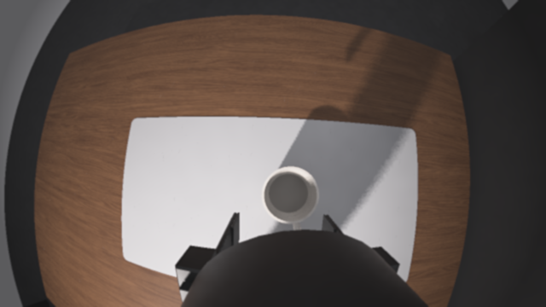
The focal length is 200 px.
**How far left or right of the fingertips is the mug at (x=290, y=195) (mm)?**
28 millimetres right

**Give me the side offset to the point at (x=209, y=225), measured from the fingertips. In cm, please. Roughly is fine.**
12 centimetres left

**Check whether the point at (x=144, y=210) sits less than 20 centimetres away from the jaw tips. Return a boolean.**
False

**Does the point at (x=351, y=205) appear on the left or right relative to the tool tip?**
Right

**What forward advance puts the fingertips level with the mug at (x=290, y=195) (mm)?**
About 206 millimetres

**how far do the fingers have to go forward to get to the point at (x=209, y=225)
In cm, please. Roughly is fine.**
About 21 centimetres

